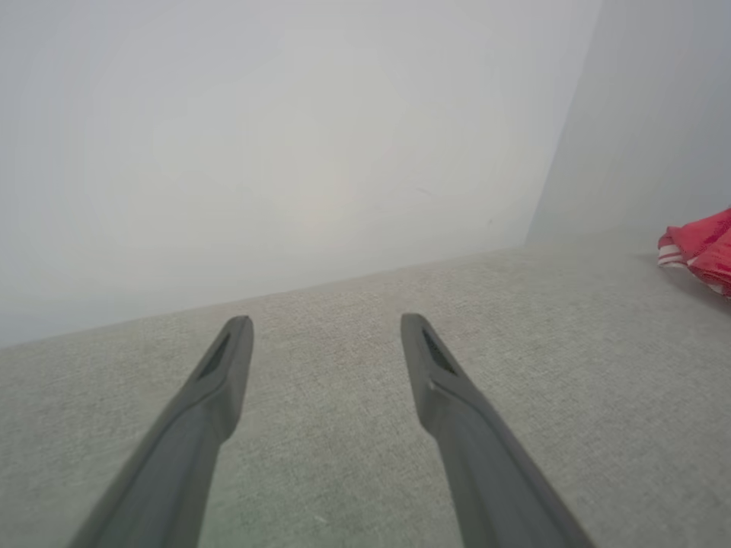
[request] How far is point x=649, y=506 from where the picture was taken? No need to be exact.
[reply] Roughly 15 centimetres.
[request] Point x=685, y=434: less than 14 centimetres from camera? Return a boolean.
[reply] False
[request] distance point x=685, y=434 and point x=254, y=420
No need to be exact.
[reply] Roughly 20 centimetres.
